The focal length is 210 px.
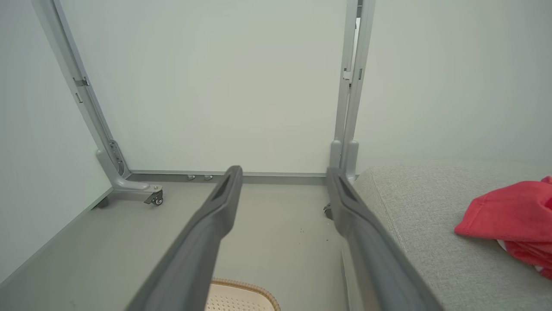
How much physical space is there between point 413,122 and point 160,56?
0.934 m

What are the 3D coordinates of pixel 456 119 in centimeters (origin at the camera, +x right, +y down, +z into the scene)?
(65.0, -12.6, 73.8)

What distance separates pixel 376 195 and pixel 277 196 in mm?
536

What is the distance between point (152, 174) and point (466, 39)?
1.329 metres

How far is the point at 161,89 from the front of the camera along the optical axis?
0.789 m

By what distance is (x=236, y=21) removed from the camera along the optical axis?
664mm

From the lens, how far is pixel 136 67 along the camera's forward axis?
755 mm

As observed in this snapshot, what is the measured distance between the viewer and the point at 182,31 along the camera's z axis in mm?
688

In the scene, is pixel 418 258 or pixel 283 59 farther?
pixel 283 59

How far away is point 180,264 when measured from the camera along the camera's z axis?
0.199 ft

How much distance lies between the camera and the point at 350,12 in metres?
0.629

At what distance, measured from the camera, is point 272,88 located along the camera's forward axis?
757 mm

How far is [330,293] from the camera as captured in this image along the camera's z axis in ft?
1.812

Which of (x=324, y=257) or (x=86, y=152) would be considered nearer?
(x=324, y=257)

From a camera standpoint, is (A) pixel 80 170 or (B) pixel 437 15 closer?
(B) pixel 437 15

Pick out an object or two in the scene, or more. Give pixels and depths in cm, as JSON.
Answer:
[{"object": "basket", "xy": [241, 297], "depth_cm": 44.7}, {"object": "seat", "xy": [423, 216], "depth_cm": 32.7}]

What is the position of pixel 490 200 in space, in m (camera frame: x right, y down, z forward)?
(0.285, 0.060, 0.268)

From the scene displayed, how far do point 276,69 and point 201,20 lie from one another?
0.283 meters
